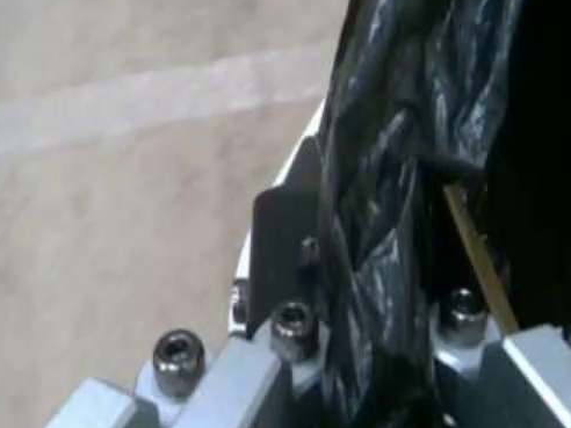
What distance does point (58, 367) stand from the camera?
414 millimetres

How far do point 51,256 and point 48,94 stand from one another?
124mm

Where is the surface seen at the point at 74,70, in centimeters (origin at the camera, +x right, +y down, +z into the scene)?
(-19.4, -10.0, 50.8)

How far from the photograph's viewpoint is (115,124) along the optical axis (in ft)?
1.580

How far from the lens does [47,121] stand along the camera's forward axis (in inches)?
19.31

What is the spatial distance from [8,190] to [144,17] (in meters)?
0.169

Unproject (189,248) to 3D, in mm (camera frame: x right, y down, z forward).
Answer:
(-74, 20, 437)

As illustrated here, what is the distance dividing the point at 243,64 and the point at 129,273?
6.58 inches

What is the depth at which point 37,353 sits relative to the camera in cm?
42.0

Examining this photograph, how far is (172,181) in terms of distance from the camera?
45.8cm

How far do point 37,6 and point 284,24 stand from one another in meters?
0.248

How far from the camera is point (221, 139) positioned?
18.38 inches

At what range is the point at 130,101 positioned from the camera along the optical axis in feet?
1.602

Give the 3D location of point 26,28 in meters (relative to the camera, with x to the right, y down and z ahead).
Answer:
(-0.252, -0.136, 0.532)

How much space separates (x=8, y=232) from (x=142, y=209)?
0.374 ft

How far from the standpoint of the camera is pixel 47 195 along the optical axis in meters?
0.464

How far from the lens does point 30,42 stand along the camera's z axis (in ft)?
1.724

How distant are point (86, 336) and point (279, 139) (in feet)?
0.620
